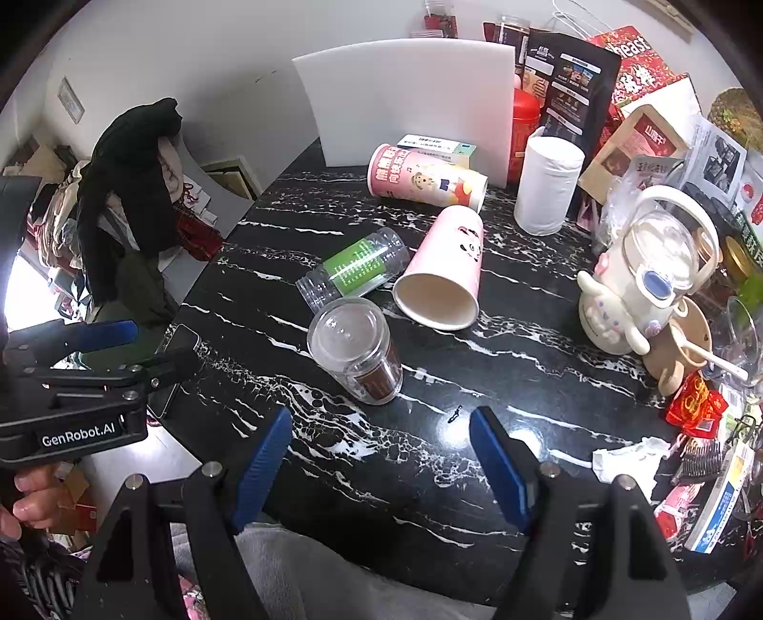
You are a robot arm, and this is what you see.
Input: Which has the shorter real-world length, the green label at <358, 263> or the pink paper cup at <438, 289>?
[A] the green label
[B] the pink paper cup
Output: A
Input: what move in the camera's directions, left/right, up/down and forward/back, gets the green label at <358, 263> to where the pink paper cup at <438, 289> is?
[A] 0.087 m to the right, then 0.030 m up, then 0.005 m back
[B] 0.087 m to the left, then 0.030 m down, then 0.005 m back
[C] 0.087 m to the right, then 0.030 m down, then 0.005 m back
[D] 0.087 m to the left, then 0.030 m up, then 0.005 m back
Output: C
